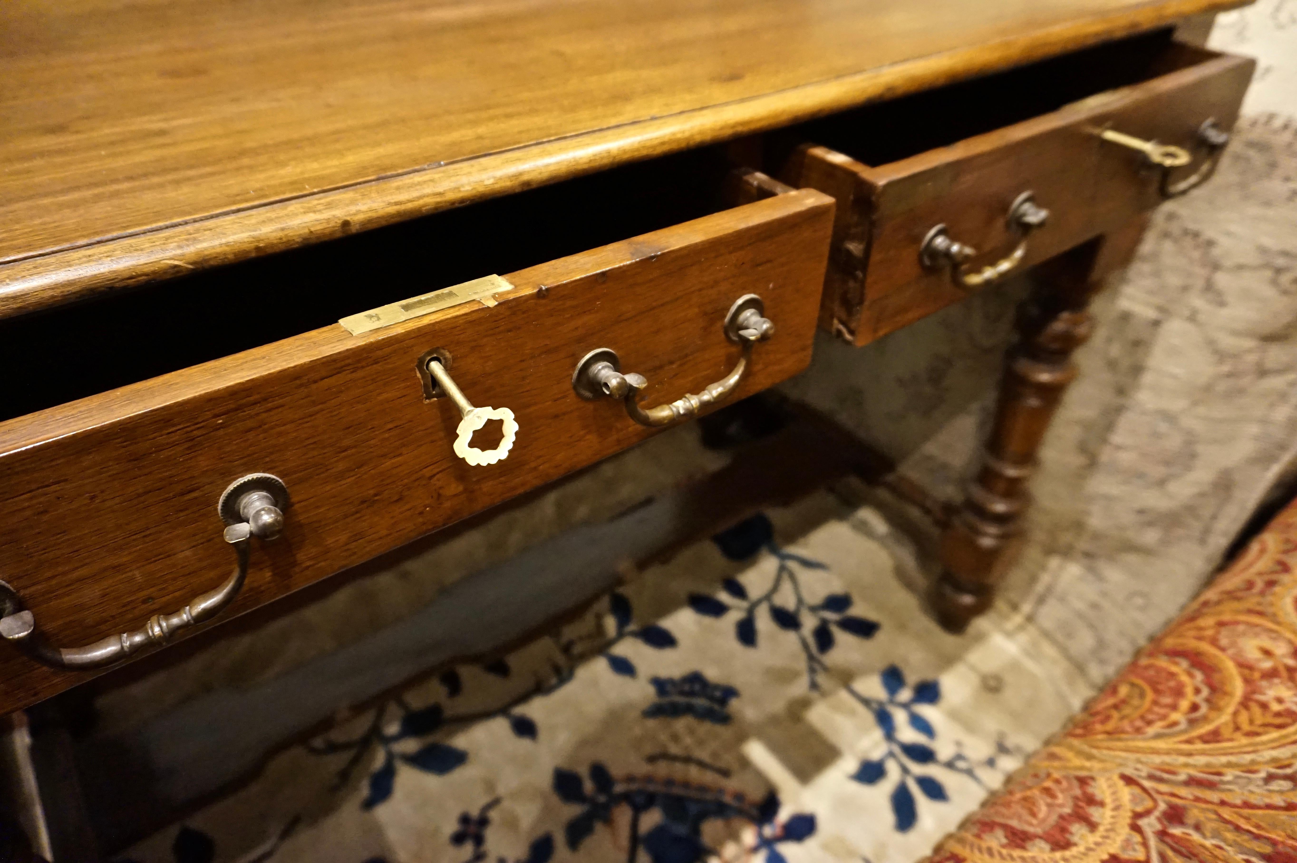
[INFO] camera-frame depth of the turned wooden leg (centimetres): 102.8
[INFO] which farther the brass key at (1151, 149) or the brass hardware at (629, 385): brass key
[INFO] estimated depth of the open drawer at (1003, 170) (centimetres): 65.9
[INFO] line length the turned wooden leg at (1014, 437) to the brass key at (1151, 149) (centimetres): 39.2
